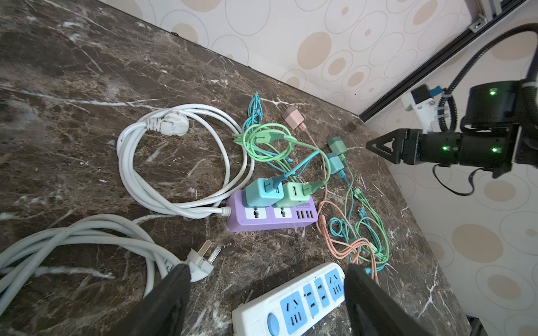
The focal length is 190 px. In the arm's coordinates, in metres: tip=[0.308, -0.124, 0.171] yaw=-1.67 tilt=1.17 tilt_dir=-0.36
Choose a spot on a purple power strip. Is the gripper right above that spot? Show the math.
Purple power strip: at (269, 218)
Spot straight below the gripper: (185, 298)
Gap right in the picture ≈ 0.089 m
Gap up in the picture ≈ 0.091 m
Picture right, in the arm's axes = (cos(yaw), sin(yaw)) = (cos(-1.67), sin(-1.67)) = (-0.099, -0.995)
Picture up, in the arm's axes = (-sin(yaw), cos(yaw)) = (0.995, -0.099)
Move = gap right · picture right + gap up · picture up = 0.089 · (-0.099, -0.995) + 0.091 · (0.995, -0.099) = (0.082, -0.098) m
Target = tip + move = (0.308, -0.124) + (0.082, -0.098) = (0.390, -0.222) m
Distance to move = √(0.082² + (-0.098)²) = 0.128 m
Lined up (within 0.02 m)? 0.128 ≥ 0.02, so no
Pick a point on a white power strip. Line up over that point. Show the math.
White power strip: at (288, 309)
Spot straight below the gripper: (185, 298)
Gap right in the picture ≈ 0.119 m
Gap up in the picture ≈ -0.010 m
Picture right, in the arm's axes = (cos(yaw), sin(yaw)) = (cos(-1.67), sin(-1.67)) = (-0.099, -0.995)
Picture up, in the arm's axes = (-sin(yaw), cos(yaw)) = (0.995, -0.099)
Move = gap right · picture right + gap up · picture up = 0.119 · (-0.099, -0.995) + (-0.010) · (0.995, -0.099) = (-0.022, -0.117) m
Target = tip + move = (0.308, -0.124) + (-0.022, -0.117) = (0.286, -0.241) m
Distance to move = √((-0.022)² + (-0.117)²) = 0.119 m
Lined up before moving (within 0.02 m)? 0.119 ≥ 0.02, so no
